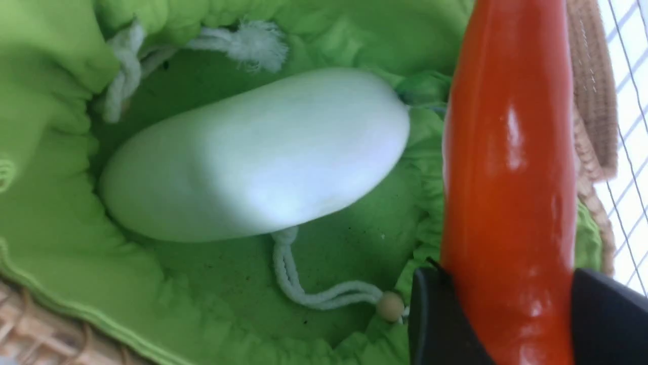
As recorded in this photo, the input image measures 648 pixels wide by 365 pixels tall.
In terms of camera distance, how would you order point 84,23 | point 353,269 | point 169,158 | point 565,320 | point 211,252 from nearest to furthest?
point 565,320 < point 84,23 < point 169,158 < point 211,252 < point 353,269

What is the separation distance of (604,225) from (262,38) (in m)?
0.173

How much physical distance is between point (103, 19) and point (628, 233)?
0.534 metres

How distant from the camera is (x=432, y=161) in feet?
0.813

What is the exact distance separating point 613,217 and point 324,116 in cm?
42.4

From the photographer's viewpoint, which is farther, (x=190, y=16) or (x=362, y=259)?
(x=362, y=259)

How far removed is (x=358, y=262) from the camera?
26.4 cm

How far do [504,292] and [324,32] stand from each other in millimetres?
143

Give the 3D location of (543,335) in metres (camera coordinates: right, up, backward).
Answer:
(0.049, -0.033, -0.104)

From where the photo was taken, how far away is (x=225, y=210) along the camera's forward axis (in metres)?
0.172

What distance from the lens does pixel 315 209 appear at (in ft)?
0.589

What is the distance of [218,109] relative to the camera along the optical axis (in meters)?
0.180

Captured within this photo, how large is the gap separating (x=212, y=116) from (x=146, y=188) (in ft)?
0.120

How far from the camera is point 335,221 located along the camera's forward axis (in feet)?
0.839

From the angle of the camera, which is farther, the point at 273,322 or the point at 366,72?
the point at 273,322

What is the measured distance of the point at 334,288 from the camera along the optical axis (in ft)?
0.830

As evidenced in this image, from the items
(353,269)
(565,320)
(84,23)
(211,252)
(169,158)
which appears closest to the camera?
(565,320)

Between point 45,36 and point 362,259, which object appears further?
point 362,259

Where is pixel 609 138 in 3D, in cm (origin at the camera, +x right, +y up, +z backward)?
(18.6, 3.3, -30.2)

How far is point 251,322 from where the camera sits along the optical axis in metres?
0.231

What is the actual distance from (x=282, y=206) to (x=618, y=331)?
4.44 inches

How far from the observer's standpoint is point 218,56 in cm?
21.1

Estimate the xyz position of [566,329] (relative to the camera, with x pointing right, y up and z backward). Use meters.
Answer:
(0.058, -0.034, -0.111)
